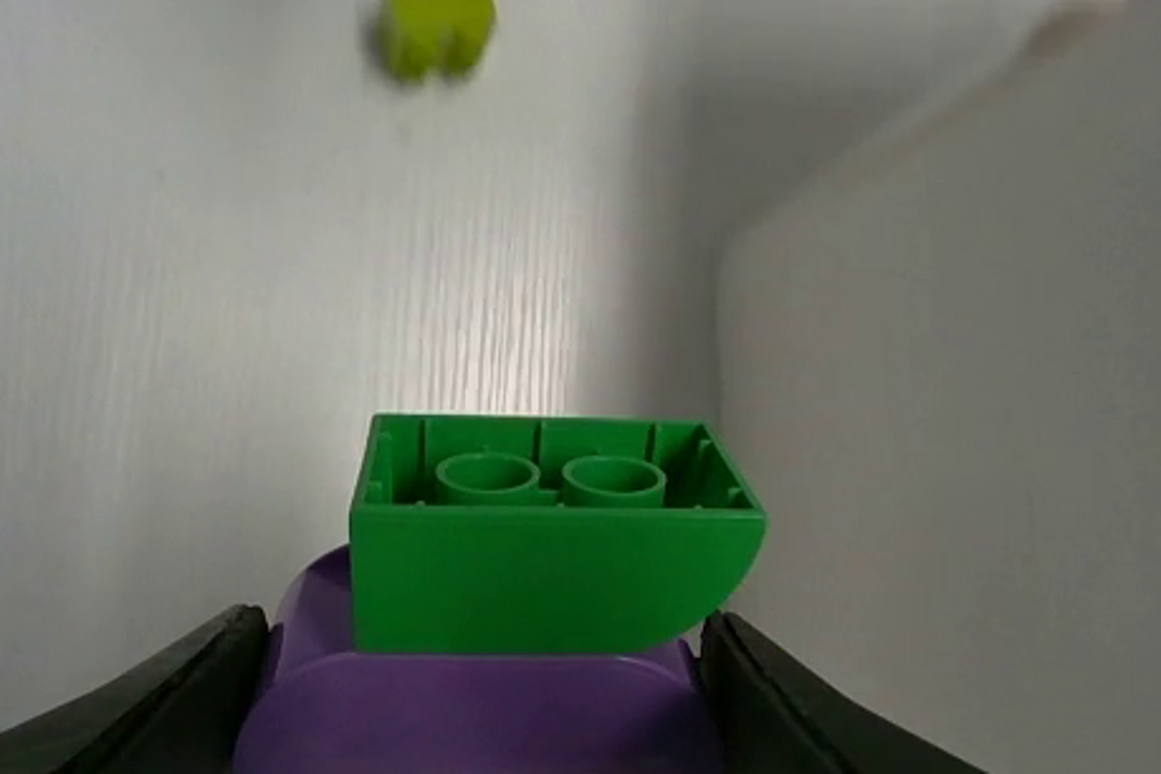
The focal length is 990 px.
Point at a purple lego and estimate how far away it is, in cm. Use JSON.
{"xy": [340, 714], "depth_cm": 11.7}
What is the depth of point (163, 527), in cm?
30.9
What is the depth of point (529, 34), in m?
0.34
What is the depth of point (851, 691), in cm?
27.7
